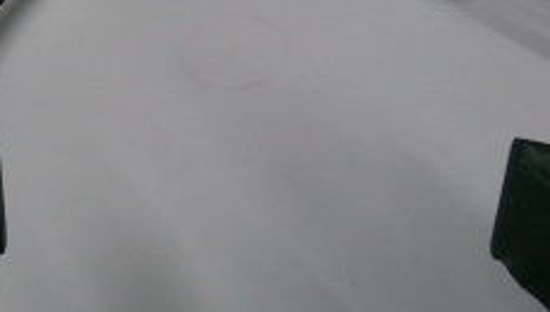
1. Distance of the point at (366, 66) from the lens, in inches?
7 in
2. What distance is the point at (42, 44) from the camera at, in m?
0.19 m
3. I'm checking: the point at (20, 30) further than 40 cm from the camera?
Nope
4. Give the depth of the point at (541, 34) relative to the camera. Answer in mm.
192 mm
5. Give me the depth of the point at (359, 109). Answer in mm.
174 mm
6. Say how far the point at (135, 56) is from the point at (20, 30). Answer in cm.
5 cm
